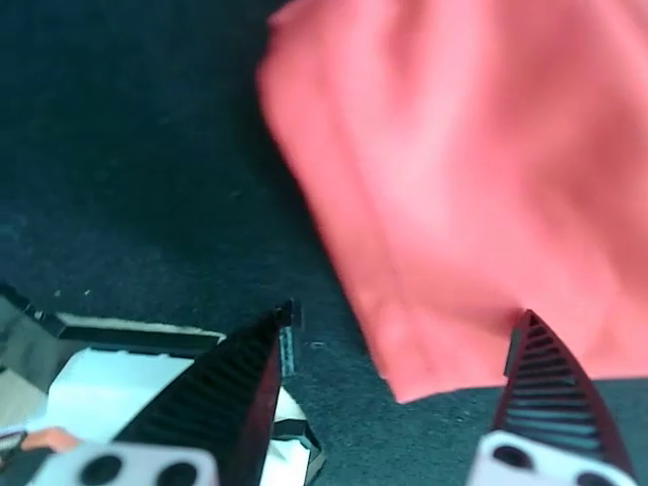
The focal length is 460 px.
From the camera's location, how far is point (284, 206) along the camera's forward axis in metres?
0.123

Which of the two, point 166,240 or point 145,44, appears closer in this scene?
point 145,44

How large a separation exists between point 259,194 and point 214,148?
17 mm

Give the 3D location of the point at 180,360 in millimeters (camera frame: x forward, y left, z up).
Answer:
(154, 51, -40)

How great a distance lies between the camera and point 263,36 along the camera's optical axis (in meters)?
0.098

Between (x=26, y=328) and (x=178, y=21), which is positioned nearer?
(x=178, y=21)

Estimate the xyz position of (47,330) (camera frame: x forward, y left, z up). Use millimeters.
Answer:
(161, 101, -31)

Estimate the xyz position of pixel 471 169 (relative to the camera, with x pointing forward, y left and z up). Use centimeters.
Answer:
(12.0, -3.6, 1.9)

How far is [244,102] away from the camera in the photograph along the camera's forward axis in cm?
10.8

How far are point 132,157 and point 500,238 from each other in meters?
0.104

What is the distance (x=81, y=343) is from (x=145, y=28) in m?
0.113

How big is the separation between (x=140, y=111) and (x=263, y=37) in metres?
0.037

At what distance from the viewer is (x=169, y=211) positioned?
12.9cm

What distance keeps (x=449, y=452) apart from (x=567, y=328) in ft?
0.245

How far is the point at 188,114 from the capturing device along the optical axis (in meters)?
0.111

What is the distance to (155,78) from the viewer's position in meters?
0.107

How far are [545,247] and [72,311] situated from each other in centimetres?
15.7

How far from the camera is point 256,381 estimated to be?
98 mm

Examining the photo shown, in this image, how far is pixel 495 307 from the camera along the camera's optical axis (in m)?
0.142

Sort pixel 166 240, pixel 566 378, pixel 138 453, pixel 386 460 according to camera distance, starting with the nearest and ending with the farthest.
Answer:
1. pixel 138 453
2. pixel 566 378
3. pixel 166 240
4. pixel 386 460

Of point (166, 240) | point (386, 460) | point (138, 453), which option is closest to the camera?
point (138, 453)

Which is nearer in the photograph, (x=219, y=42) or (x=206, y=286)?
(x=219, y=42)

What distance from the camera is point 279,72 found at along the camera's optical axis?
0.103 metres
